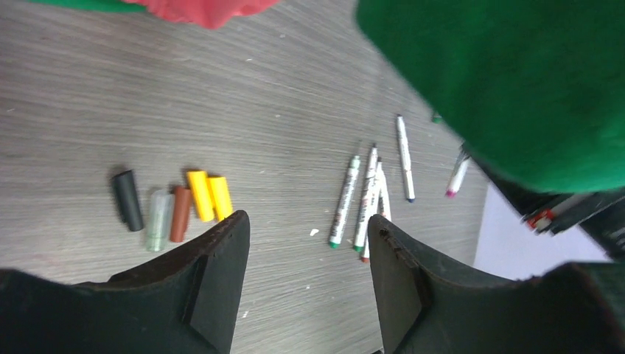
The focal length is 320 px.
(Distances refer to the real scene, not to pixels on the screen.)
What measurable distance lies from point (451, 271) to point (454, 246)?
1.952ft

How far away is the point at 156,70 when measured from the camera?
0.712 ft

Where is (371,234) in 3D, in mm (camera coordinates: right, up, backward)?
(25, -23, -132)

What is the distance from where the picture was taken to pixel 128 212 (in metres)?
0.21

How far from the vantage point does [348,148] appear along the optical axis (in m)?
0.36

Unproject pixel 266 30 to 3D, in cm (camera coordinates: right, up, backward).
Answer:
(-3.9, 12.6, -27.0)

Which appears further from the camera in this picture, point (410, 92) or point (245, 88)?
point (410, 92)

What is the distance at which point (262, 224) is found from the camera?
0.977 feet

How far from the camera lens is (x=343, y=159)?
359 mm

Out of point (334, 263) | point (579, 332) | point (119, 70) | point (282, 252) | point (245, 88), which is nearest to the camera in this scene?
point (579, 332)

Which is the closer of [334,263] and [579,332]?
[579,332]

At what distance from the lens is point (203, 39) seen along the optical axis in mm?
236

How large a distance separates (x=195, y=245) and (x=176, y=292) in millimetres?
30

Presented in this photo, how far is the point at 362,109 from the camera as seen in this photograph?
368 mm

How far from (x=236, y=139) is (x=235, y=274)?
0.17 metres

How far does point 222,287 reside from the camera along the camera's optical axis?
103 millimetres

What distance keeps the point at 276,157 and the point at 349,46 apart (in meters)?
0.15

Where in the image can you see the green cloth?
(501,74)
